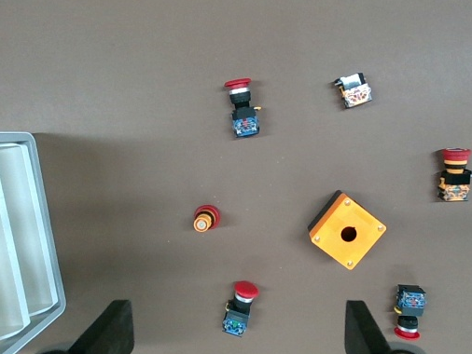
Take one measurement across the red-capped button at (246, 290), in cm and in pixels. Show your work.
Real size: about 3.8 cm
Edge pixels: (234, 290), (258, 290)
Size in pixels = 258 - 234 = 24 px
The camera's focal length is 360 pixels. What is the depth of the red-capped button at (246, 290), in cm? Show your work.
Distance from the camera = focal length * real size / size in pixels = 360 * 3.8 / 24 = 57.0 cm
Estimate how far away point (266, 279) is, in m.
0.567
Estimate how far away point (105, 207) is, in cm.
55.1
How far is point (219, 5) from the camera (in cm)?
49.9
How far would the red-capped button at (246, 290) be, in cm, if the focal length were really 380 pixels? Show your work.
Distance from the camera = focal length * real size / size in pixels = 380 * 3.8 / 24 = 60.2 cm
